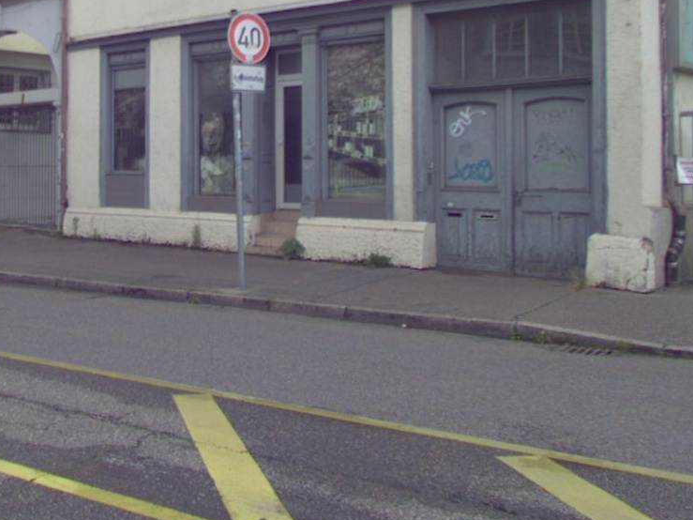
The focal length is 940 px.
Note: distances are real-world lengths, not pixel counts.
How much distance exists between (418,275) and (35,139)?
12596 mm

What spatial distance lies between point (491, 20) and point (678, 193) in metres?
2.93

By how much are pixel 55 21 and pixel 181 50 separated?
3.50 meters

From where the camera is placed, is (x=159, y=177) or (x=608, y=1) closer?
(x=608, y=1)

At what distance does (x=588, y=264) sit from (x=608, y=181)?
1037 millimetres

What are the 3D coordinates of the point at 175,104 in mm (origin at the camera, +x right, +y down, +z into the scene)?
(-2774, -2465, 15241)

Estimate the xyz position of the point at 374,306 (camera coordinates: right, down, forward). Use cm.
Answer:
(25, 46, 1022)

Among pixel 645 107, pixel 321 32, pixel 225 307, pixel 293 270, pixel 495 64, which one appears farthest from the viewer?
pixel 495 64

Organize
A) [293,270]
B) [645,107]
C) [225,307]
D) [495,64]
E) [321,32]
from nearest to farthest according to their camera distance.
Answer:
1. [225,307]
2. [645,107]
3. [293,270]
4. [321,32]
5. [495,64]

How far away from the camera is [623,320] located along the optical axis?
988 centimetres

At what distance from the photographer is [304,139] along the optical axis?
13869 mm

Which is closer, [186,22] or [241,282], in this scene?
[241,282]

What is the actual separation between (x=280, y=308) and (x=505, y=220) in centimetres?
368

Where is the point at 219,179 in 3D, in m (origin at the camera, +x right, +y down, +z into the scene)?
(-2.02, -1.24, 15.15)

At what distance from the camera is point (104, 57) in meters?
16.1

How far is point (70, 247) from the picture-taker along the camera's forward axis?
15605mm

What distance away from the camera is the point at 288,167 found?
15.0 m

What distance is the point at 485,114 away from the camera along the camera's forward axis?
12741mm

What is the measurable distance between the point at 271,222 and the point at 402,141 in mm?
2694

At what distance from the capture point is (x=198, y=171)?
15.3 m

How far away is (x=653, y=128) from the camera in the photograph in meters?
11.6

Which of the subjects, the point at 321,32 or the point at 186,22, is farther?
the point at 186,22

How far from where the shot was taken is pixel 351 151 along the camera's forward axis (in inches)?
544
